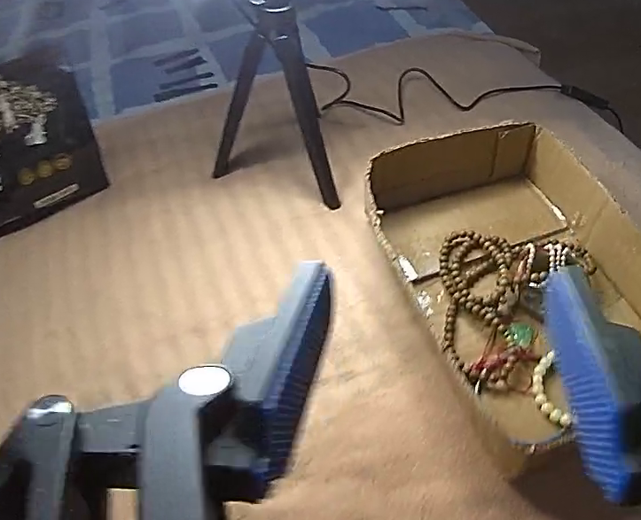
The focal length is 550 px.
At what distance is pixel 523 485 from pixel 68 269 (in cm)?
39.3

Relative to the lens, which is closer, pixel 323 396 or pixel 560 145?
pixel 323 396

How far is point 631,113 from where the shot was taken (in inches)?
41.20

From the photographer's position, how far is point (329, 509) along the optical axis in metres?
0.32

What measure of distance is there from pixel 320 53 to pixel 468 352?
45.5 cm

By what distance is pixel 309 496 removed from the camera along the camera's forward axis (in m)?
0.32

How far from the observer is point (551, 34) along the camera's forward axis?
128.8 centimetres

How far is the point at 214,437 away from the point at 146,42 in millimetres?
762

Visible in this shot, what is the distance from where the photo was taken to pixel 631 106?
3.502 feet

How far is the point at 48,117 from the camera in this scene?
0.44 meters

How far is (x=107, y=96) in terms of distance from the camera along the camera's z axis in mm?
639

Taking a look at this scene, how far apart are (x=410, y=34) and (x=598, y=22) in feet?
3.31

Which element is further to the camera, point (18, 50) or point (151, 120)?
point (18, 50)

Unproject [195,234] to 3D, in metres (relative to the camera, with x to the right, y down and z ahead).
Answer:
(-0.110, -0.019, 0.472)

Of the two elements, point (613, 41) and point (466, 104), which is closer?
point (466, 104)

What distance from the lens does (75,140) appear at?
1.520ft

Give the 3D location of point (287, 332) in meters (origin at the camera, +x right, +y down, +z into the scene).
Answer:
(-0.006, 0.014, 0.103)

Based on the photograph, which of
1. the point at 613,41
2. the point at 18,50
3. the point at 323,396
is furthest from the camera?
the point at 613,41

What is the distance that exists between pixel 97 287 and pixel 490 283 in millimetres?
320

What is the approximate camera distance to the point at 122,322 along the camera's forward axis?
1.362ft

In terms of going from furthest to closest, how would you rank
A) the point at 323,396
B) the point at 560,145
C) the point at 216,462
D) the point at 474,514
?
the point at 560,145 > the point at 323,396 > the point at 474,514 > the point at 216,462

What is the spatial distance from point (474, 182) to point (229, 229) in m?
0.22

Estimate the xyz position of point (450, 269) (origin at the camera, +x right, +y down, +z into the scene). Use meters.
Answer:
(0.098, 0.008, 0.409)
